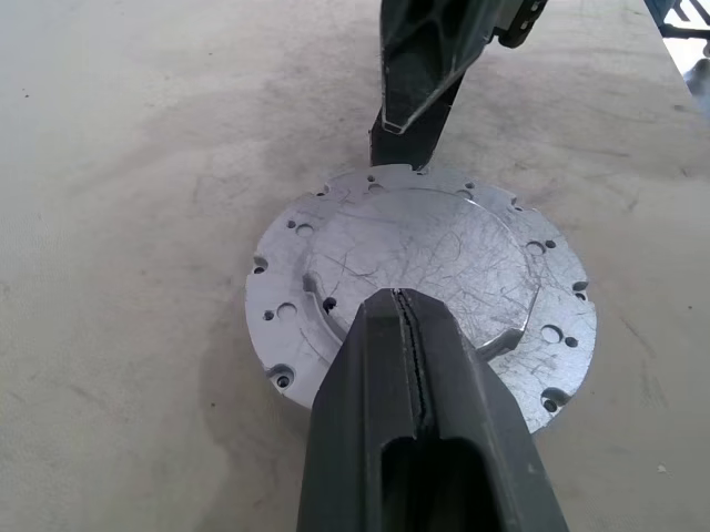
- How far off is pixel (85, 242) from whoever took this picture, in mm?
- 153 millimetres.
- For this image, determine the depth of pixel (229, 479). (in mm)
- 106 millimetres.
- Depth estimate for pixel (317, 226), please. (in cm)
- 12.6 centimetres.
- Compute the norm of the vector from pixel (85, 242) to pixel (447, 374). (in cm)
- 14.3 centimetres.
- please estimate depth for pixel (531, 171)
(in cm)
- 17.6 centimetres.
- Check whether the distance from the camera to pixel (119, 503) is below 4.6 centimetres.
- No.
